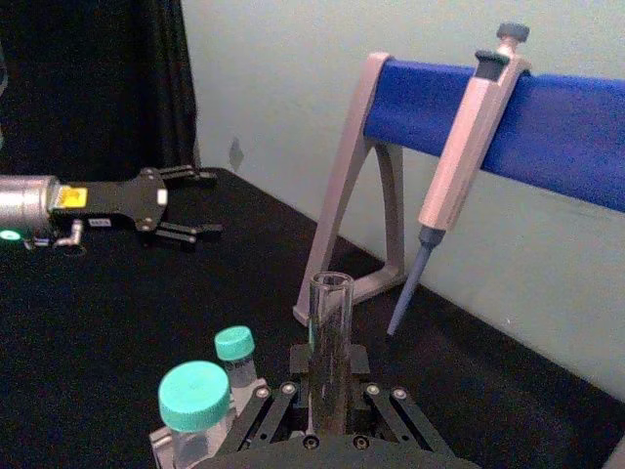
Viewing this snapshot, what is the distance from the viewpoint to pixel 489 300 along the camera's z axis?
0.431 metres

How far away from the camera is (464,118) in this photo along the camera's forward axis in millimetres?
247

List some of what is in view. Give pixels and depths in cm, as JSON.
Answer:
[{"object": "tube", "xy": [331, 337], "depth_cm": 14.0}]

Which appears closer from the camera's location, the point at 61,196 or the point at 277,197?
the point at 61,196

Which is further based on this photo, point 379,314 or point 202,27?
point 202,27

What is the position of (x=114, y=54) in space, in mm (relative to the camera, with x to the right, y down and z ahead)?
(-421, -389, 820)

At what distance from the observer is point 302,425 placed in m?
0.136

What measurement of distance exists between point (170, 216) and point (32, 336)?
309 millimetres

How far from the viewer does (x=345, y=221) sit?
59.6 centimetres

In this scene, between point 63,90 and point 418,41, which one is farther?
point 63,90

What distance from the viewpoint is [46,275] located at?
0.489 metres

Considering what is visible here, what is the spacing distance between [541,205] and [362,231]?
0.827 ft

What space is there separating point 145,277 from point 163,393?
0.337 meters

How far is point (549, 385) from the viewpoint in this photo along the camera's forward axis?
0.356m

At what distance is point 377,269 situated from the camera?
0.523 meters

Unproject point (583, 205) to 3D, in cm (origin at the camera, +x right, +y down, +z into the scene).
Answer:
(24.1, -2.6, 33.6)

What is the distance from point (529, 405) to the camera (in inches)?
13.19

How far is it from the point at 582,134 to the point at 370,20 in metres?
0.324
